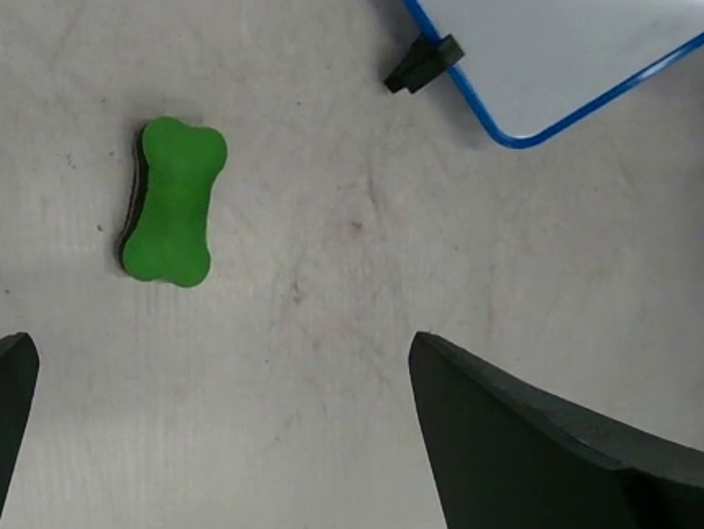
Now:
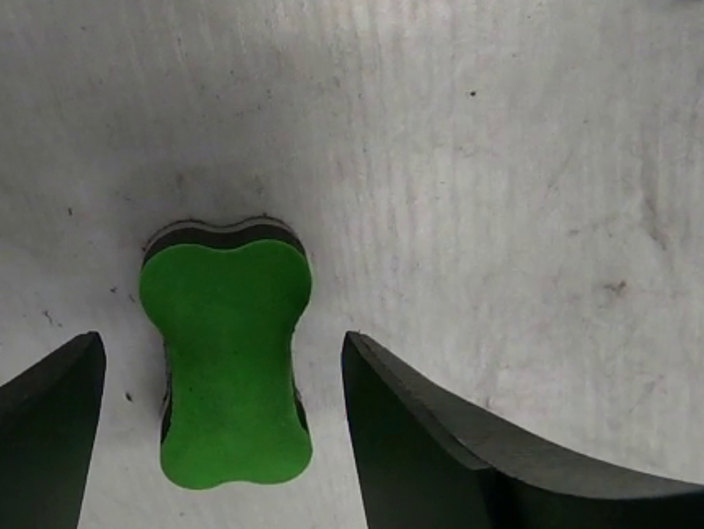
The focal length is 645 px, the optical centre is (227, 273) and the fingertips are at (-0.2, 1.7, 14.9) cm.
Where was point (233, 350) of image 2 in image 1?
[182, 183]
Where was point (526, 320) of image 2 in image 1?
[317, 233]
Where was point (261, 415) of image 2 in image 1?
[188, 232]
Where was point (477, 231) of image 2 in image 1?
[296, 173]
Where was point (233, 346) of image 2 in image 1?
[183, 180]
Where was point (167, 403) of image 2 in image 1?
[131, 220]
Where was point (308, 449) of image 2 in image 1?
[208, 266]
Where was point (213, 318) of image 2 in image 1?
[175, 161]
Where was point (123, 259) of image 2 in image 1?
[121, 136]
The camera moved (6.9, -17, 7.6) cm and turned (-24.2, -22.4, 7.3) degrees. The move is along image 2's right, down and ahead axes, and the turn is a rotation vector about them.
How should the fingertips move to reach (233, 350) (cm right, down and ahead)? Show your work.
Match in image 1: (182, 183)
Lens distortion: small
Corrected for the turn = (182, 183) rotated by (24.2, 22.4, -7.3) degrees = (425, -159)
Shift in y = -159 - 350 = -509 px
Pixels from centre = -159 - 273 = -432 px
Depth = (focal length × move down - pixels from centre × move ahead) / shift = (645 × (-17) - (-432) × 7.6) / (-509) = (-10965 - (-3283.2)) / (-509) = -7681.8 / (-509) = 15.1 cm
Right of the camera = (x - centre x) × depth / focal length = (233 - 227) × 15.1 / 645 = 0.1 cm
Down from the camera = (y - centre y) × depth / focal length = (350 - 273) × 15.1 / 645 = 1.8 cm
From the fingertips = (right, down, depth) - fingertips = (0.1, 1.8, 15.1) - (-0.2, 1.7, 14.9) = (0.3, 0.1, 0.2) cm
Between the fingers? yes
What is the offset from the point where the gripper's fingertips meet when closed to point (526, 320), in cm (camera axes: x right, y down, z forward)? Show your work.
Match in image 1: (317, 233)
Lens distortion: small
Corrected for the turn = (317, 233) rotated by (24.2, 22.4, -7.3) degrees = (615, -138)
Shift in y = -138 - 320 = -458 px
Pixels from centre = -138 - 273 = -411 px
Depth = (focal length × move down - pixels from centre × move ahead) / shift = (645 × (-17) - (-411) × 7.6) / (-458) = (-10965 - (-3123.6)) / (-458) = -7841.4 / (-458) = 17.1 cm
Right of the camera = (x - centre x) × depth / focal length = (526 - 227) × 17.1 / 645 = 7.9 cm
Down from the camera = (y - centre y) × depth / focal length = (320 - 273) × 17.1 / 645 = 1.2 cm
From the fingertips = (right, down, depth) - fingertips = (7.9, 1.2, 17.1) - (-0.2, 1.7, 14.9) = (8.1, -0.5, 2.2) cm
Between the fingers? no
